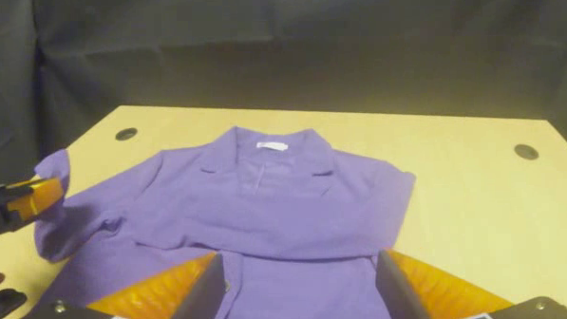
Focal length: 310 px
Operator: depth of point x=181, y=70
Robot: 66.4 cm
Operator: Give me the direct distance from point x=293, y=163 to point x=181, y=70.
Robot: 39.0 cm
Operator: Which is closest to the camera between point x=85, y=126 and point x=418, y=194?
Robot: Point x=418, y=194
Operator: Distance of point x=57, y=103 from the lens?
Robot: 85.5 cm
Operator: Need the closer of point x=359, y=253 and point x=330, y=197 to the camera.
Robot: Point x=359, y=253
